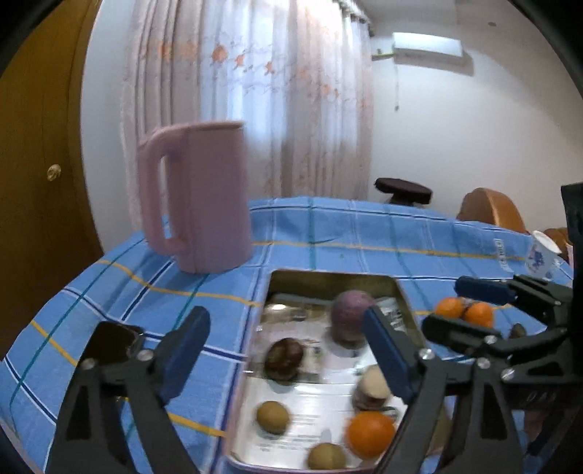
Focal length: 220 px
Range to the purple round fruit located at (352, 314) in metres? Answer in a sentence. From the viewpoint of this photo, the purple round fruit located at (352, 314) is 0.191 m away.
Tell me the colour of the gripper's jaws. The gripper's jaws are black.
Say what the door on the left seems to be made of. The door seems to be made of wood.
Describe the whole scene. A gripper reaches over a table covered with a striped cloth, where an open container holds several round, fruit-like items. A tall jug stands behind the container, and more round items lie on the table to the right. Curtains hang in the background, with a door at the left.
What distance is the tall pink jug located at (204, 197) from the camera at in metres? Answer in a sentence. Seen from the camera, the tall pink jug located at (204, 197) lies at a depth of 0.270 m.
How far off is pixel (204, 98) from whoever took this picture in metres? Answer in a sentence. Pixel (204, 98) has a depth from the camera of 0.770 m.
